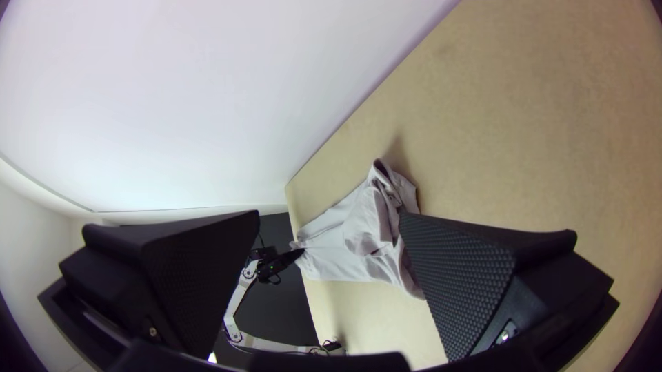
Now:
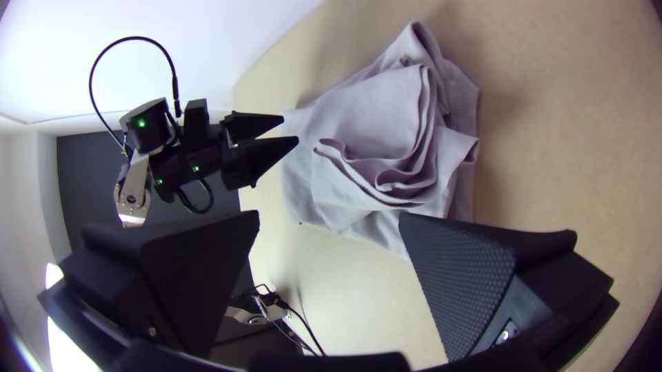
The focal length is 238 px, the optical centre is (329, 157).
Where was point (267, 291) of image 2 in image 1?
[328, 342]
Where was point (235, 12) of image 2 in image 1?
[277, 146]
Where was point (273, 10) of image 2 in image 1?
[303, 141]
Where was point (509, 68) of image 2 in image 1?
[428, 172]
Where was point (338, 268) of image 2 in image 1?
[372, 307]
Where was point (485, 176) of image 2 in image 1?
hidden
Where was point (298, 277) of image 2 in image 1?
[350, 324]
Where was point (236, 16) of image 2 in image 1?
[279, 147]
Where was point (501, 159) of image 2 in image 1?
hidden
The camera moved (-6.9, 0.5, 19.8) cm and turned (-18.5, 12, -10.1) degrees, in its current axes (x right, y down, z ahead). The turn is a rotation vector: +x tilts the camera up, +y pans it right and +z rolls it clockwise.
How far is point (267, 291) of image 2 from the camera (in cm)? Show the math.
Same point in image 1: (328, 342)
Lens distortion: too large to triangulate
Depth ≈ 63.8 cm
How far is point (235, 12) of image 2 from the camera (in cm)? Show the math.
Same point in image 1: (277, 146)
Lens distortion: too large to triangulate
Depth ≈ 34.4 cm
